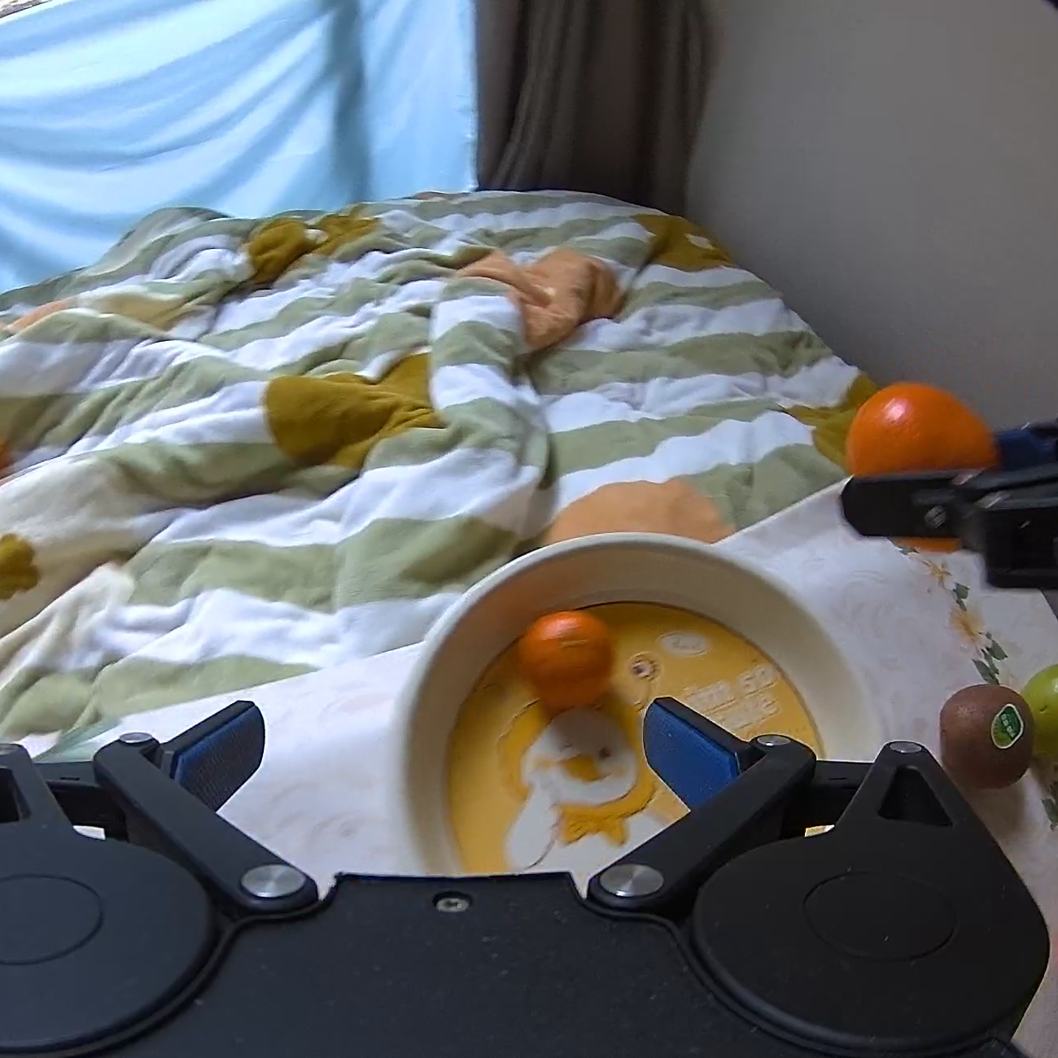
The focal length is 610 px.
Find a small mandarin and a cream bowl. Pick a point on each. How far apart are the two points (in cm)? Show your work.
Small mandarin: pixel (566, 668), depth ≈ 21.6 cm
Cream bowl: pixel (615, 562), depth ≈ 24.6 cm
Difference across the image ≈ 4.7 cm
Depth difference = 24.6 - 21.6 = 3.0 cm
Straight-line distance = √(difference across the image² + depth difference²) = √(4.7² + 3.0²) = 5.6 cm
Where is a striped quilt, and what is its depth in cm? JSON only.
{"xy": [208, 448], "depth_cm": 53.3}
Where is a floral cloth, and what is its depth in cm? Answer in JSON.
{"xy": [330, 733], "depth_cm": 23.3}
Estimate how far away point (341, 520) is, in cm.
51.3
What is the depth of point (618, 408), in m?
0.632
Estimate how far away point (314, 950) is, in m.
0.051
